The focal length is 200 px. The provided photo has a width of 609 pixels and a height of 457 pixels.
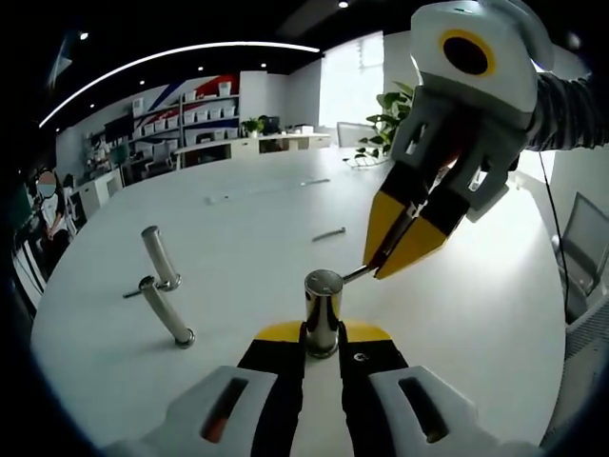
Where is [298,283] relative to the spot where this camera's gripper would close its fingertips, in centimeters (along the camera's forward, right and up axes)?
(7.2, -2.2, 1.0)

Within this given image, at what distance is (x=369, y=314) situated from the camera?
0.154 m

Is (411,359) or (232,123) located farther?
(232,123)

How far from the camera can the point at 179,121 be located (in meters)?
3.370

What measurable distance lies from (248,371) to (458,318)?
0.179 metres

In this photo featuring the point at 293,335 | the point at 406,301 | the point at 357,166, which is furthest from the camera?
the point at 357,166

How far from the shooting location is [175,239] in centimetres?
24.4

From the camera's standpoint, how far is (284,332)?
3.49 inches

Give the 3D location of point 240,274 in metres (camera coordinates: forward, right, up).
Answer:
(0.193, -0.079, -0.043)

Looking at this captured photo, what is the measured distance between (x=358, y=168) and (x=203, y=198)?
1.622 ft

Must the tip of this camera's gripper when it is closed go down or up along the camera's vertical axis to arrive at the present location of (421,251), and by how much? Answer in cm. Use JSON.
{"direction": "up", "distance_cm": 4.8}

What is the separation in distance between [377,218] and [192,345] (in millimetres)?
163

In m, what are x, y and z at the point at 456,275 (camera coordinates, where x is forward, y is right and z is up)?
(0.192, 0.163, -0.051)

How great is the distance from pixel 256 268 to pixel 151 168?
186.31 inches

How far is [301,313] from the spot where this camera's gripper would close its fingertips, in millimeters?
44

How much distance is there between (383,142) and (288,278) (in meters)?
0.636

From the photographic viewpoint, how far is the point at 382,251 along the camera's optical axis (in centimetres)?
11.7

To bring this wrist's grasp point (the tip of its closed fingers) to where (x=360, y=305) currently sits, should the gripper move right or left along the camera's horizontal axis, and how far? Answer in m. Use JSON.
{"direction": "right", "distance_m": 0.034}

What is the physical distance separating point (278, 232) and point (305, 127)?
3887mm

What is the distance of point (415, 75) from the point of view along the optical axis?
5.772ft

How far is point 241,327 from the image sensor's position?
139 millimetres

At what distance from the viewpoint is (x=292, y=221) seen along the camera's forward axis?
11.69 inches

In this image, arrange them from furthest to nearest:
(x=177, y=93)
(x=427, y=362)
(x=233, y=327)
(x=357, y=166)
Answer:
(x=177, y=93), (x=357, y=166), (x=233, y=327), (x=427, y=362)

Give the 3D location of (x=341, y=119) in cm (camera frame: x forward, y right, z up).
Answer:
(345.4, 46.0, 218.4)

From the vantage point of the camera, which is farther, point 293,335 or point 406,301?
point 406,301

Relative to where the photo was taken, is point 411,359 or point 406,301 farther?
point 406,301

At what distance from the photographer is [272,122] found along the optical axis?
131.17 inches
